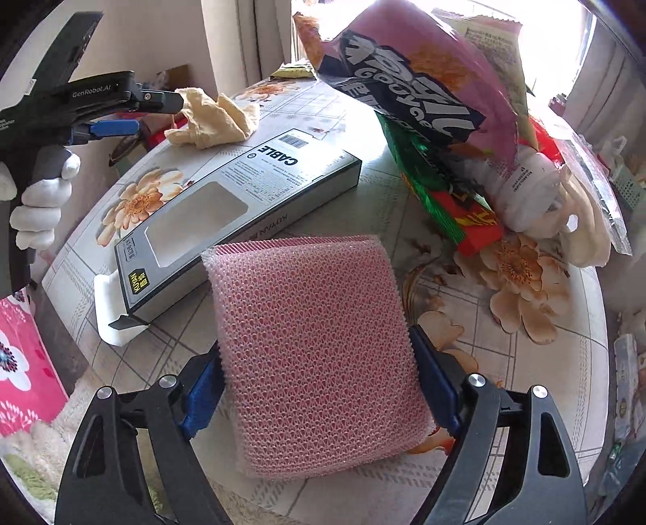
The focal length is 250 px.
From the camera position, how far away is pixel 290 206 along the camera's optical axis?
159 mm

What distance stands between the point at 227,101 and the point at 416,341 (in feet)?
0.993

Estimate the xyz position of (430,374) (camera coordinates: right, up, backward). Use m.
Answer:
(0.041, -0.041, -0.081)

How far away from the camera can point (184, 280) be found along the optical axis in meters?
0.134

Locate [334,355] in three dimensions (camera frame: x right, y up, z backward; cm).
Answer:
(0.5, -3.3, -8.9)

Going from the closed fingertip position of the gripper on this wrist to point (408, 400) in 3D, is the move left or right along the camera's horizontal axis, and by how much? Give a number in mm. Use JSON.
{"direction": "right", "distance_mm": 35}

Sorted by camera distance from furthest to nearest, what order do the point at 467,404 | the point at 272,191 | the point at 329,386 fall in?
the point at 272,191 > the point at 329,386 > the point at 467,404

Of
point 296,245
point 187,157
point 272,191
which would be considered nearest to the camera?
point 296,245

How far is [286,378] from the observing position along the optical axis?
83 mm

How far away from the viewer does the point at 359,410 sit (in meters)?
0.082

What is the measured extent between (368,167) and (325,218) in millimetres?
76

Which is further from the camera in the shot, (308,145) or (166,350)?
(308,145)

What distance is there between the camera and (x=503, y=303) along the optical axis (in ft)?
0.451

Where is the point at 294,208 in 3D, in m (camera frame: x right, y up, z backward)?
(-0.018, 0.039, -0.162)

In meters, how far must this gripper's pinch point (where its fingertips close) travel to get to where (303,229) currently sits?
0.076

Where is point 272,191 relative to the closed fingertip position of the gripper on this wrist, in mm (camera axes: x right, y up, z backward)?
(-33, 86, -27)

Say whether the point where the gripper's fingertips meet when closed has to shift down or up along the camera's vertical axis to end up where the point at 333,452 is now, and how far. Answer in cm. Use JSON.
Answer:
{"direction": "down", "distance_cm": 3.3}

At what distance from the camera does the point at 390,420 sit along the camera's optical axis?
82 mm

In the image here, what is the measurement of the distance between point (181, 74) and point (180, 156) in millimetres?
1142

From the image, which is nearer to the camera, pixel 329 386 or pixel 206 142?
pixel 329 386

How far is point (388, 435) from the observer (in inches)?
3.16

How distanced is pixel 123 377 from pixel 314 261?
148mm

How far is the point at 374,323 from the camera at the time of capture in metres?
0.096

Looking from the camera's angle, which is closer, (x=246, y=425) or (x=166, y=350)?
(x=246, y=425)

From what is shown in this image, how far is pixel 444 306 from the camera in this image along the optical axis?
139mm

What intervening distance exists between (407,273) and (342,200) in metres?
0.076

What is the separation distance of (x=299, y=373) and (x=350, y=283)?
41 mm
